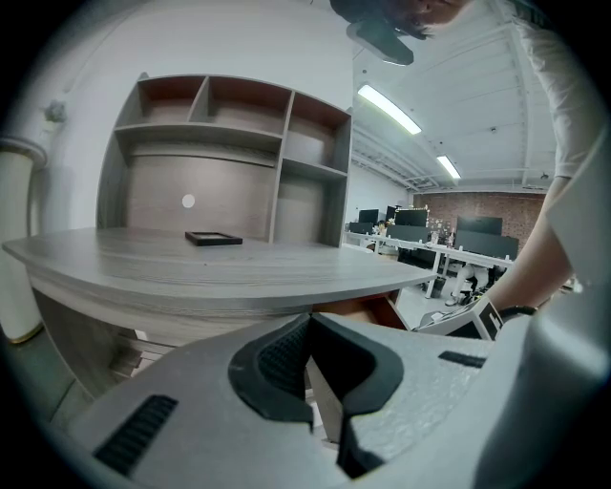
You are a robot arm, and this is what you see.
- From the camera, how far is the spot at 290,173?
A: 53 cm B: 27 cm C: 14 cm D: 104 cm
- A: 53 cm
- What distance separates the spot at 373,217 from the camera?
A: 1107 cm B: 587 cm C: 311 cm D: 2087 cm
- C: 311 cm
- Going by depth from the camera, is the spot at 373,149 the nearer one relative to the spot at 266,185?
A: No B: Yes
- A: No
